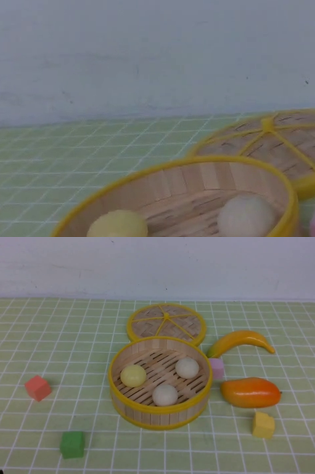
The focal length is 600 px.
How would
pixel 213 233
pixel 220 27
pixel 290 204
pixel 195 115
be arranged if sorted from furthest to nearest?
pixel 195 115
pixel 220 27
pixel 213 233
pixel 290 204

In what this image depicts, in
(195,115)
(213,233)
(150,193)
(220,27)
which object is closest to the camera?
(213,233)

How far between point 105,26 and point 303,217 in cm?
47.4

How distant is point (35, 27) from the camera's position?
0.988 meters

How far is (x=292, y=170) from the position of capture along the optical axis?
2.078 feet

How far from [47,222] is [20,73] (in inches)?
14.66

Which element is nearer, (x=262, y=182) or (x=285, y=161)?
(x=262, y=182)

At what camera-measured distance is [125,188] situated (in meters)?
0.605

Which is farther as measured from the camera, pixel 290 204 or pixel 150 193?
pixel 150 193

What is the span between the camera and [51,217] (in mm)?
756

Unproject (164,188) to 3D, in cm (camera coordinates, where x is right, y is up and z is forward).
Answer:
(0.7, -7.1, 61.5)

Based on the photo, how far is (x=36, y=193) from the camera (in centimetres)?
83.6

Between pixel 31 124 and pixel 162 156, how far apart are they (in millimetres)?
366

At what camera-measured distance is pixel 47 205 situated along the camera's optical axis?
0.790 m

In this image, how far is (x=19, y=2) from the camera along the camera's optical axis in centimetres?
97.8

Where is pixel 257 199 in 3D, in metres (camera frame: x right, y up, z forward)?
(0.088, -0.071, 0.526)

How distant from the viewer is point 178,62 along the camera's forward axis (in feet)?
2.959

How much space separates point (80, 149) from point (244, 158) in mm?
405

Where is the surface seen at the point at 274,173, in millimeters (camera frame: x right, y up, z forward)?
(107, -50, 548)

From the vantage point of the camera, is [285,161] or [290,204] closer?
[290,204]

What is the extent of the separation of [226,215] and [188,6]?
41.2 centimetres

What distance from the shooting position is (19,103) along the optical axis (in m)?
1.082

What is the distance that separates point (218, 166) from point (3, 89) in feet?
1.905
